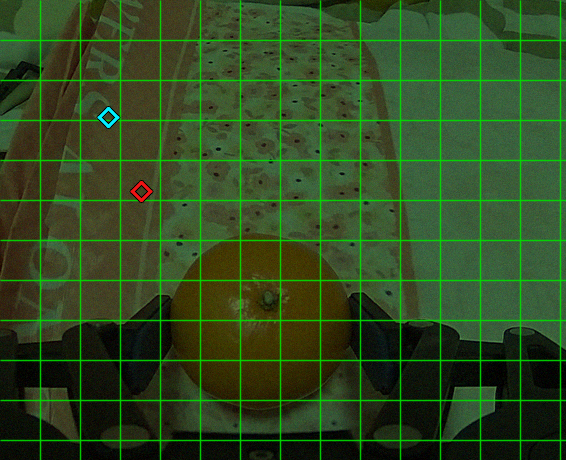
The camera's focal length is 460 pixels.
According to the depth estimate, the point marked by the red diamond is 21 centimetres from the camera.
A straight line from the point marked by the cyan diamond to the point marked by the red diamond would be 5 centimetres long.
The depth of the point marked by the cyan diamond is 23 centimetres.
